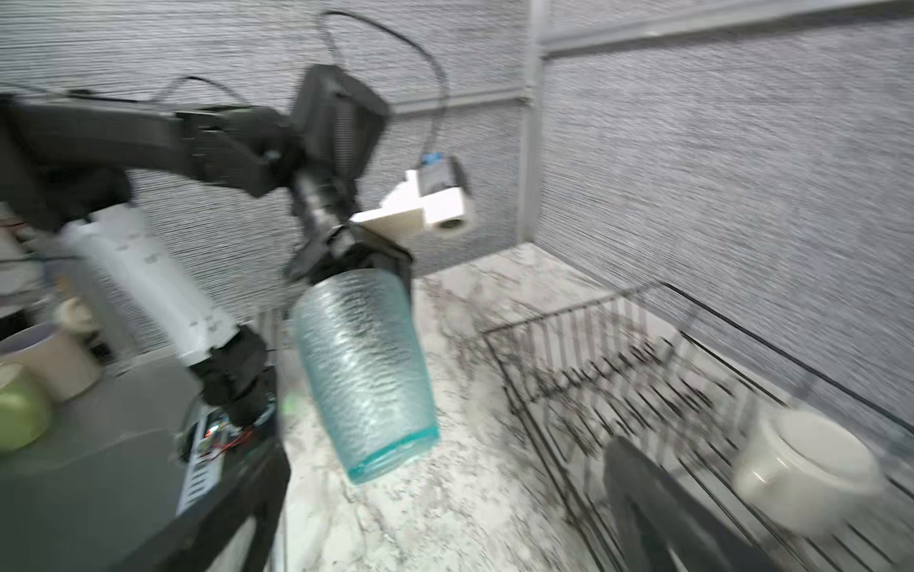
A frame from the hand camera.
(1) For alignment with the white mug at 807,473, how much vertical motion in the tool frame does the gripper need?
1) 7.6 in up
2) 7.6 in down
Solution: 2
(2) Are the gripper and the pale green textured tumbler at 360,354 aligned to within 1 in?
1) Yes
2) No
Solution: 2
(3) Along the gripper's forward direction, how far do the fingertips have left to the pale green textured tumbler at 360,354?
1) 3.0 in
2) 10.5 in
3) 5.6 in
Solution: 1
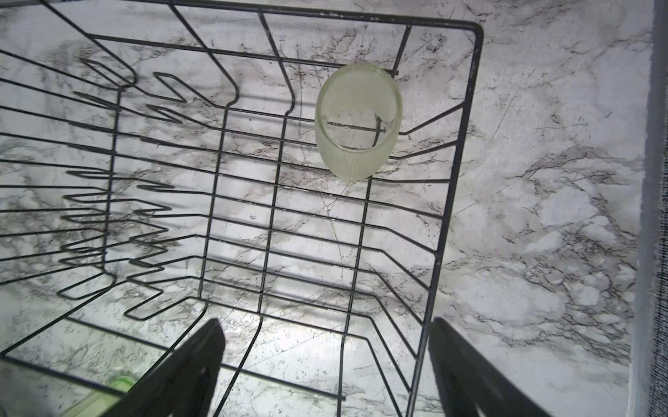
(4) For alignment with the pale green textured tumbler at 358,106, how much vertical motion in the tool frame does the gripper need?
1) 2.8 in up
2) 2.8 in down
Solution: 1
(5) Along the gripper's forward direction, how far do the fingertips have left to the dish rack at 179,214?
1) 5.2 in
2) 8.6 in
Solution: 2
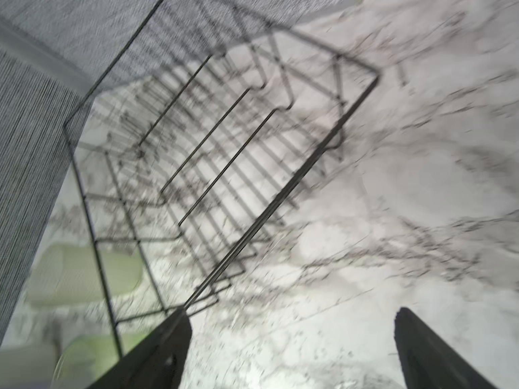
(6) For alignment with the dish rack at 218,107, how much vertical motion in the tool frame does the gripper need?
1) 1.2 in down
2) 1.2 in up
Solution: 2
(7) Along the gripper's forward direction, how far do the fingertips have left to the dish rack?
1) 68.6 in
2) 143.3 in
3) 15.7 in
4) 32.8 in
Solution: 3
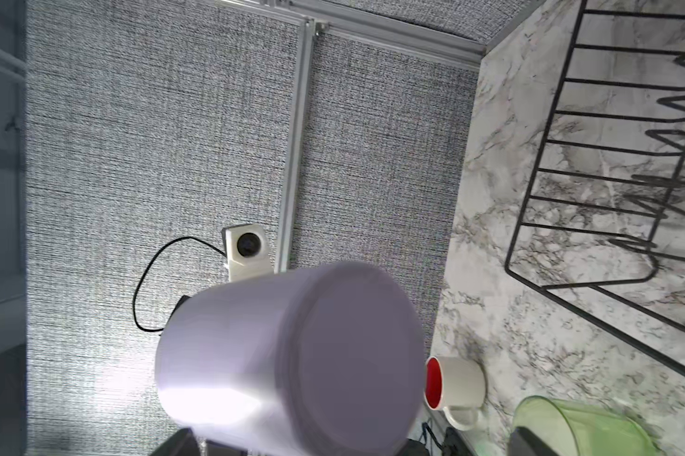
(8) For alignment with the pale green textured tumbler, how much vertical motion in the tool frame does the gripper need?
1) 6.2 in up
2) 6.2 in down
Solution: 2
(9) Along the gripper's forward direction, how far do the fingertips have left to the pale green textured tumbler?
1) 4.3 in
2) 8.0 in
Solution: 1
